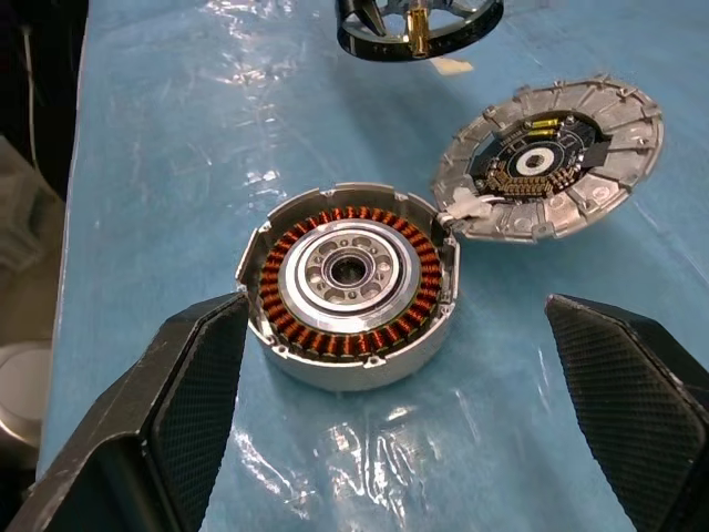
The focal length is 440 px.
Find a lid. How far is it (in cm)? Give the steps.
Location: (552, 157)
Edge pixels: (449, 218), (651, 99)
Span in pixels = √((651 - 449)² + (218 - 99)²) = 234 px
Real span ≈ 8.9 cm
Distance from the camera = focal length × real span / span in pixels = 440 × 8.9 / 234 = 16.7 cm
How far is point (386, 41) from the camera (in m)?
0.218
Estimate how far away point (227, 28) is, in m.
0.410
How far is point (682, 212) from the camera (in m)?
0.228
